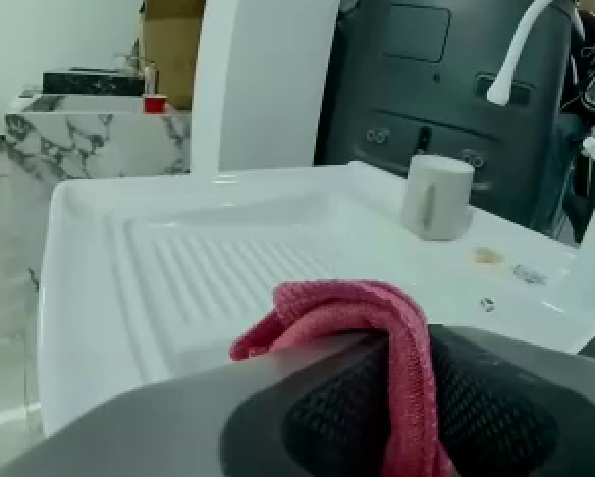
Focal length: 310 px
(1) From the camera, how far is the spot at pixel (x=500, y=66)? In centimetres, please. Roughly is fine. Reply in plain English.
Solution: The distance between the lens and the spot at pixel (x=500, y=66) is 47 cm.
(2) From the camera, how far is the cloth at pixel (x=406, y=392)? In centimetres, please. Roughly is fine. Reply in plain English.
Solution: The distance between the lens and the cloth at pixel (x=406, y=392) is 9 cm.
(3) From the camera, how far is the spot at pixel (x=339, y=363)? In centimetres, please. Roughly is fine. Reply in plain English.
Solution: The distance between the lens and the spot at pixel (x=339, y=363) is 9 cm.
